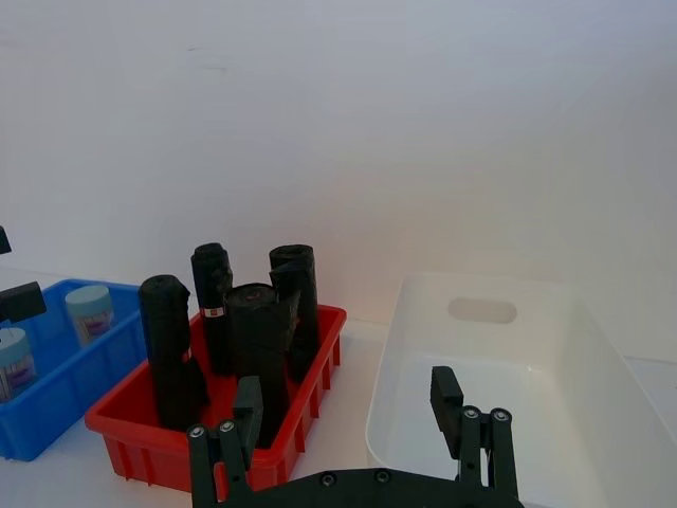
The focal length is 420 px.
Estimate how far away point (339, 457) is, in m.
0.398
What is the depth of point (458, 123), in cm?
48.9
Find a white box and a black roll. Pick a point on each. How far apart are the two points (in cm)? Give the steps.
White box: pixel (523, 344), depth ≈ 49.4 cm
Black roll: pixel (180, 385), depth ≈ 39.4 cm
Difference in the image plane ≈ 37.1 cm
Depth difference = 49.4 − 39.4 = 10.0 cm
Total distance = √(difference in the image plane² + depth difference²) = √(37.1² + 10.0²) = 38.4 cm
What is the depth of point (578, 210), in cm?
48.7
